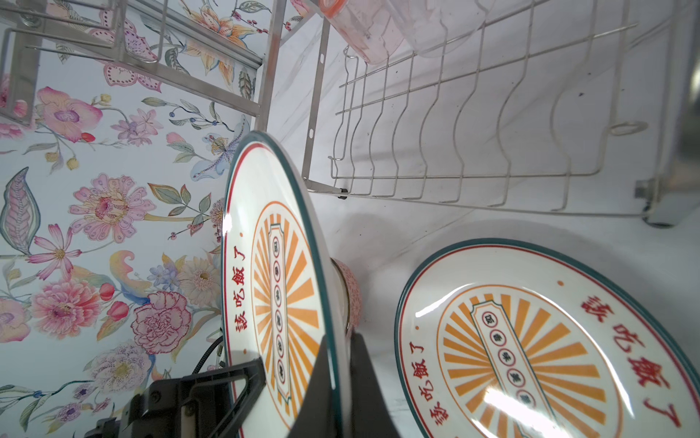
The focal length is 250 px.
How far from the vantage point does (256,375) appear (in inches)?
7.22

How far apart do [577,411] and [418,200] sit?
0.651 feet

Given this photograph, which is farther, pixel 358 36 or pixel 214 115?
pixel 214 115

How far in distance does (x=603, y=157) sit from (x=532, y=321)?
126 mm

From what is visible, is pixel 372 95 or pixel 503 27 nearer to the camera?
pixel 503 27

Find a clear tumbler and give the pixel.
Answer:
(439,26)

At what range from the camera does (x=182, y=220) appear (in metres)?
0.684

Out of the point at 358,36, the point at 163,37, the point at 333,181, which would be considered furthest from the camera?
the point at 163,37

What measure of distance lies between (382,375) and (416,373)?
0.061 meters

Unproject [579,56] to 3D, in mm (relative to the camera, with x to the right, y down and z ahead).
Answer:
(189, -112, 194)

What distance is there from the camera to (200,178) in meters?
0.709

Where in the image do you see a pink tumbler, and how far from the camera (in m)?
(364,34), 0.251 m

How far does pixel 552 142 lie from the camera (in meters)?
0.200

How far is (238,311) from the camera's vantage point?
0.214 m

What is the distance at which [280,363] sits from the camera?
0.518ft

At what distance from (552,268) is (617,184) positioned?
6.9 cm

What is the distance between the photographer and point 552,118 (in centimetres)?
19.9

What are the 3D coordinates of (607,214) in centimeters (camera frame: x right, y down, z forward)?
(19.0, 0.5, 17.4)

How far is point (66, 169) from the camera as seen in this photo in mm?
536
